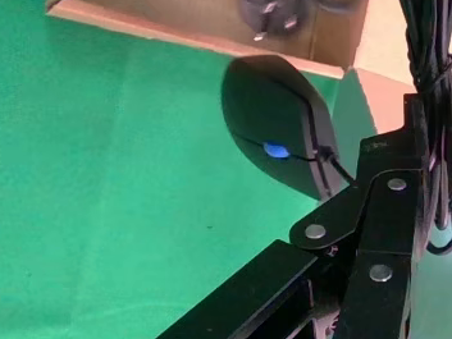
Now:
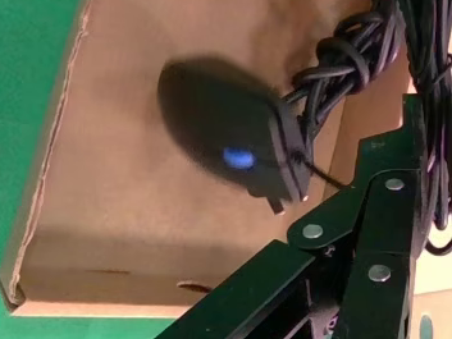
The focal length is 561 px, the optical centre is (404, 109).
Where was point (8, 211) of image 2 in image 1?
out of view
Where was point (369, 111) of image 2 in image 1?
out of view
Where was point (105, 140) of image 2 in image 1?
out of view
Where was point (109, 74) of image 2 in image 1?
out of view
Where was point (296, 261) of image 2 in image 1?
on the gripper
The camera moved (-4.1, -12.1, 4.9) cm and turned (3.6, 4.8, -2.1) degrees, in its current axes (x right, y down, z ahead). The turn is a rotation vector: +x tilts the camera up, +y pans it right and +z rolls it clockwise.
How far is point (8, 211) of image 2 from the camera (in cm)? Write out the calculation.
Same point in image 1: out of view, so can't triangulate
Estimated depth ≈ 25.4 cm
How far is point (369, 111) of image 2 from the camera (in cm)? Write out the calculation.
Same point in image 1: out of view, so can't triangulate
Estimated depth ≈ 36.5 cm
